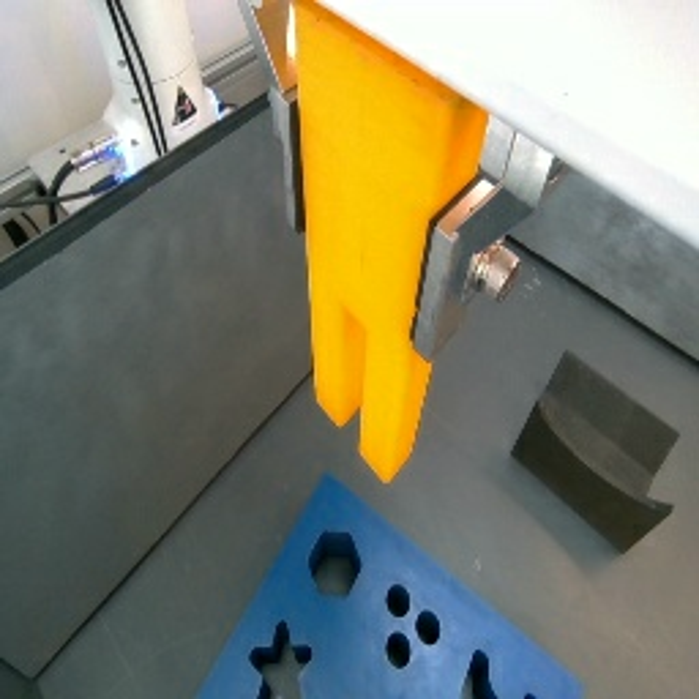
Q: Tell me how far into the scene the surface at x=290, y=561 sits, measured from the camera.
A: 34.6 cm.
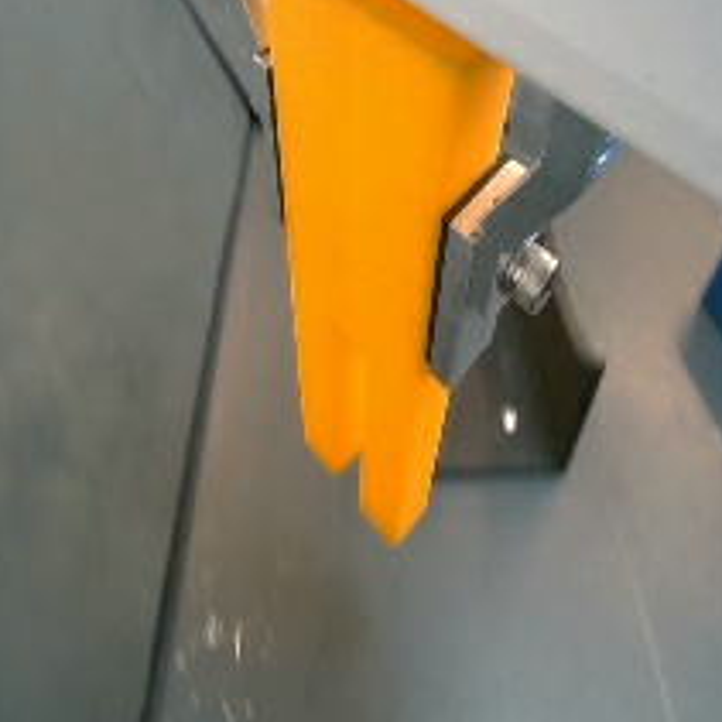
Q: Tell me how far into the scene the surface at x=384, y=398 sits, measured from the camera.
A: 17.0 cm.
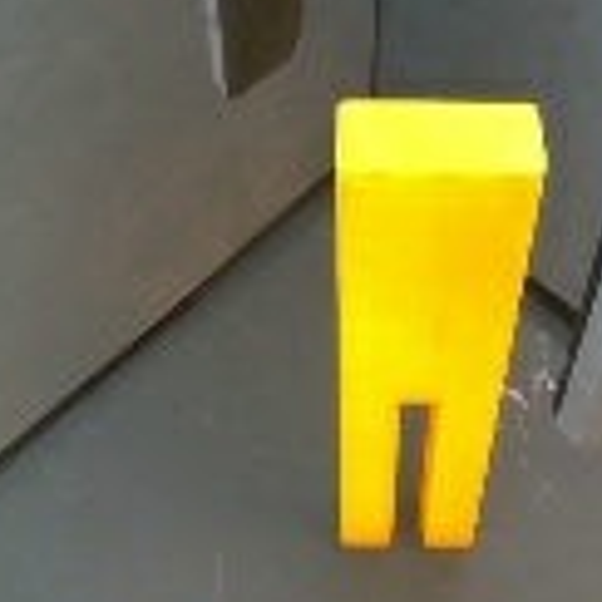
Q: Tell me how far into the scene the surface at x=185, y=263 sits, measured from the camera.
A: 36.7 cm.
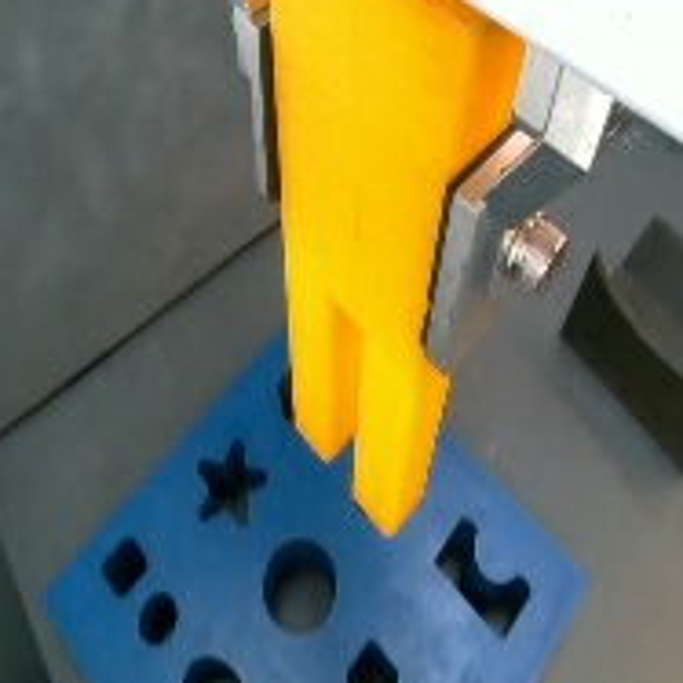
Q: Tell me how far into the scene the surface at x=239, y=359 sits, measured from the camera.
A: 45.3 cm.
